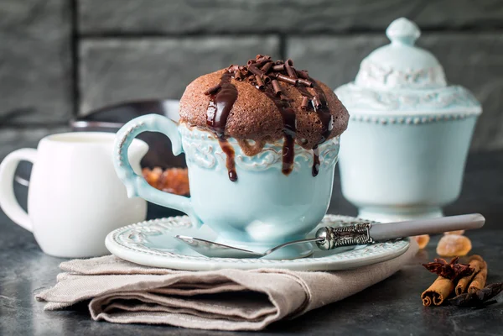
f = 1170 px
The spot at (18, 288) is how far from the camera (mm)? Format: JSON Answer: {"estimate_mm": 618}
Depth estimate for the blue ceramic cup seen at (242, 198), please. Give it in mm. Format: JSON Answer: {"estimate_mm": 611}
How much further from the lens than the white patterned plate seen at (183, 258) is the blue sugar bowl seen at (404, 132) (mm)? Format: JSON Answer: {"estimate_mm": 184}
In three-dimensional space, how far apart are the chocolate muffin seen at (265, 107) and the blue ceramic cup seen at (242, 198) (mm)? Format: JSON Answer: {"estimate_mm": 51}
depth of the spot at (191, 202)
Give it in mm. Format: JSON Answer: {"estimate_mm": 641}
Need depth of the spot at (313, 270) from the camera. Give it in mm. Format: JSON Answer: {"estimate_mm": 573}
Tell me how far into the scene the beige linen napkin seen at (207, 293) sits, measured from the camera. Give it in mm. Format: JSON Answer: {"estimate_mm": 564}
